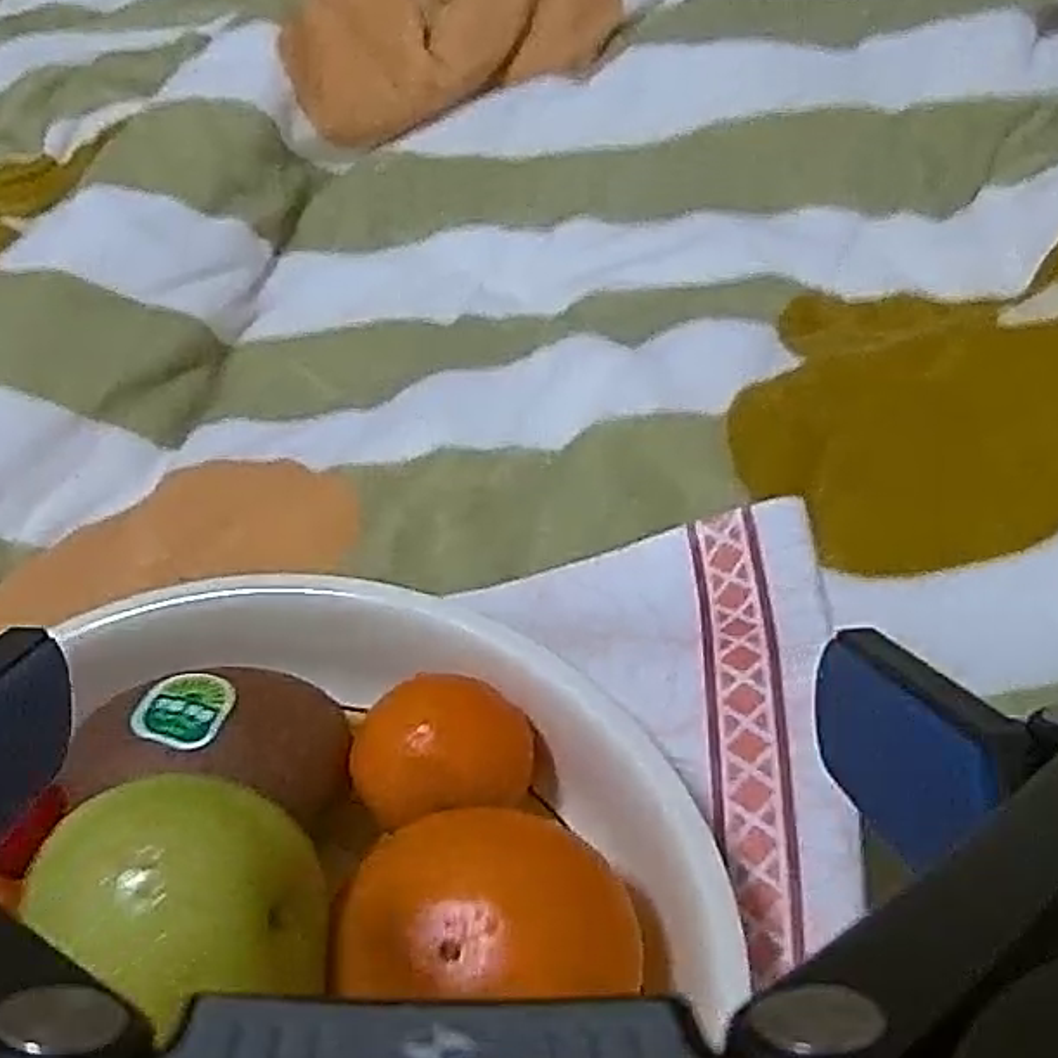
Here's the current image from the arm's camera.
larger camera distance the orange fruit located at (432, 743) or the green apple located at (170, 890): orange fruit
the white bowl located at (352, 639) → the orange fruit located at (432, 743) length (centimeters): 4
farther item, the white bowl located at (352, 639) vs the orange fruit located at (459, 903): white bowl
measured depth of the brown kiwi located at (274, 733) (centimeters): 25
